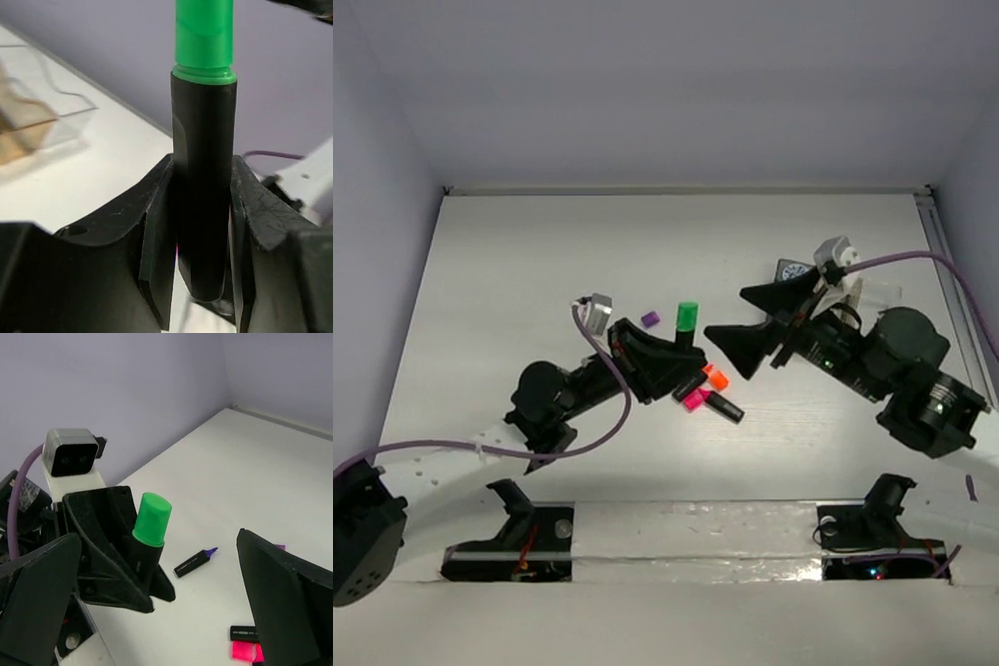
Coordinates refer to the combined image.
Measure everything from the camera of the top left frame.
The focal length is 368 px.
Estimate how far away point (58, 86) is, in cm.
65.0
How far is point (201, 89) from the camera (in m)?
0.097
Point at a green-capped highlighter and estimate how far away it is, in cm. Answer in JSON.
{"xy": [204, 13], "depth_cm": 9.2}
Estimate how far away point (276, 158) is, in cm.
80.3
